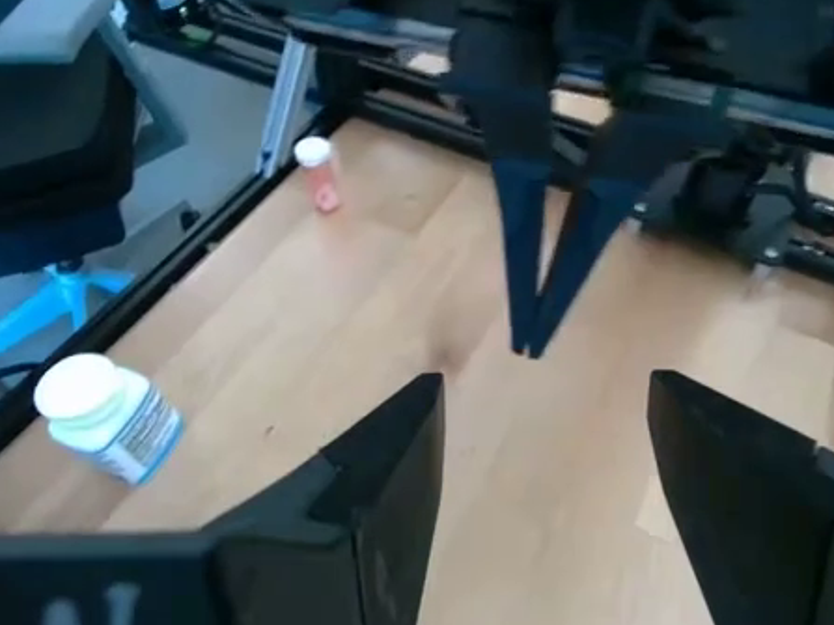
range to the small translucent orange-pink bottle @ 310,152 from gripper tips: 16 inches
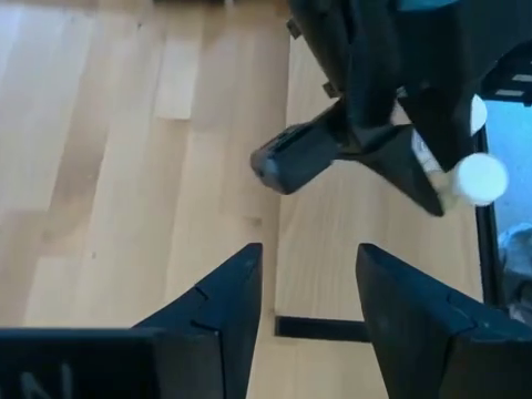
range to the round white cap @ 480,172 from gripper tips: 6 inches
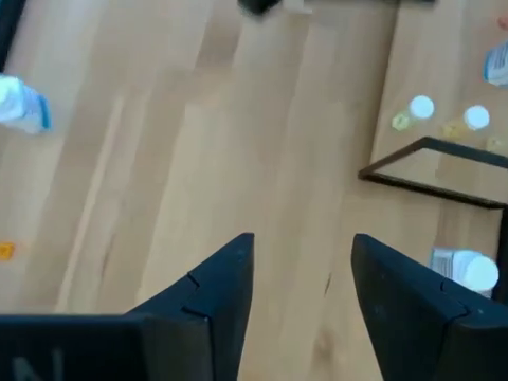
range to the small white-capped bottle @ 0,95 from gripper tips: 16 inches
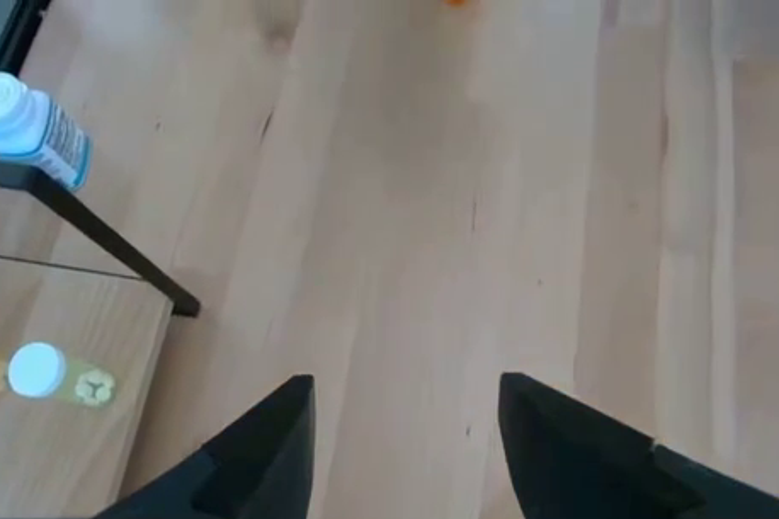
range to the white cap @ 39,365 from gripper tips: 9 inches
